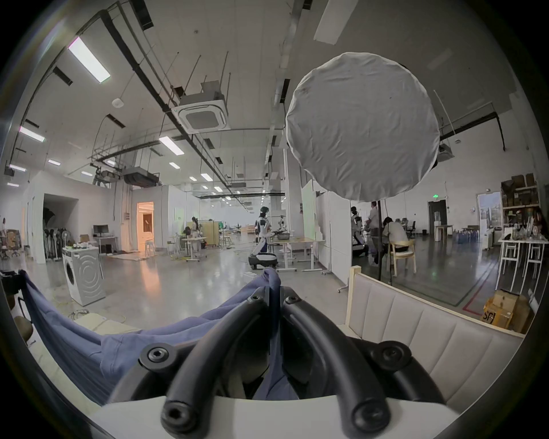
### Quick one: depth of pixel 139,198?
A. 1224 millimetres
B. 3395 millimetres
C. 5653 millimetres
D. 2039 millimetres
C

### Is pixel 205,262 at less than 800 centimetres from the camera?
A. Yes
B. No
A

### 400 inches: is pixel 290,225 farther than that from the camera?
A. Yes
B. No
B

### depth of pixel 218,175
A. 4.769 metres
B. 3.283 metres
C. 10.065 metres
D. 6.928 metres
D

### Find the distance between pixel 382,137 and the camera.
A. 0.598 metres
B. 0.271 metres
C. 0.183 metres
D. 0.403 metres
A

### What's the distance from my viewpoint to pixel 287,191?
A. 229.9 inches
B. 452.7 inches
A

